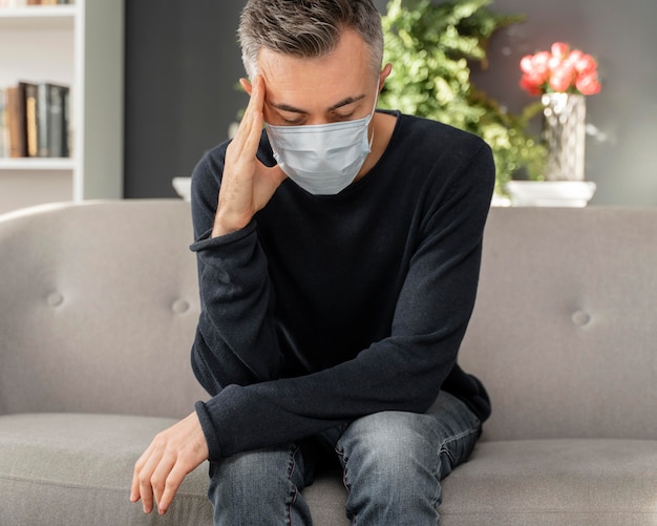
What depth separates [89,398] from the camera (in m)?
1.94

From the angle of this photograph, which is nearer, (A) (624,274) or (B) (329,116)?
(B) (329,116)

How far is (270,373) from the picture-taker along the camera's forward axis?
143 cm

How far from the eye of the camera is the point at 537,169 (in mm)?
3105

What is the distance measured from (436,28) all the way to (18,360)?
1.90m

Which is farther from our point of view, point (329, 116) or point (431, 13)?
point (431, 13)

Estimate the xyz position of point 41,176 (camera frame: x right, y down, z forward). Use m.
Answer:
(-1.09, -0.33, 3.49)

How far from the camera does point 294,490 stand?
125 cm

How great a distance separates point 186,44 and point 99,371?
1905 millimetres

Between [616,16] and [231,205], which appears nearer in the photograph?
[231,205]

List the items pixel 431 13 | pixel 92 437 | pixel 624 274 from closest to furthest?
pixel 92 437
pixel 624 274
pixel 431 13

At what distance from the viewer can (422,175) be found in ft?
4.76

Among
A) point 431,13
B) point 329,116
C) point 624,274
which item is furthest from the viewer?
point 431,13

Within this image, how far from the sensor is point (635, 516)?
132cm

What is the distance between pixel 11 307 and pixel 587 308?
1209 mm

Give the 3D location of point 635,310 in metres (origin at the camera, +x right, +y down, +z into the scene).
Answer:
(0.61, 0.09, 1.83)

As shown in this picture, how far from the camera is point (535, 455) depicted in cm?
153

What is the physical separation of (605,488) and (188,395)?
906mm

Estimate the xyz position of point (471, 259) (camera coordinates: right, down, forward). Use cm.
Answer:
(22, 0, 141)

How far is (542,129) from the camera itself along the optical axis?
332cm

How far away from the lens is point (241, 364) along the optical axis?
1.41 metres

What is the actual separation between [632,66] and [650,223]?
1.64 m

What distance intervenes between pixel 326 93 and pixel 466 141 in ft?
0.98
